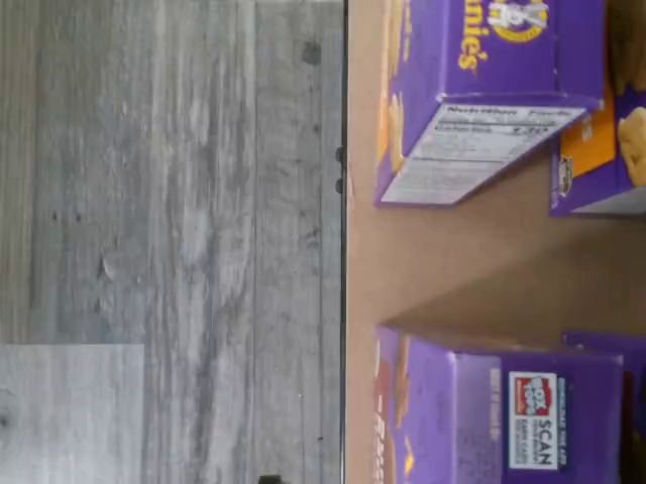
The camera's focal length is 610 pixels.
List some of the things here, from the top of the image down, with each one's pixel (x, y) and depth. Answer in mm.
purple cracker box: [469, 88], 169 mm
purple cracker box: [599, 164], 302 mm
purple cracker box: [455, 410], 162 mm

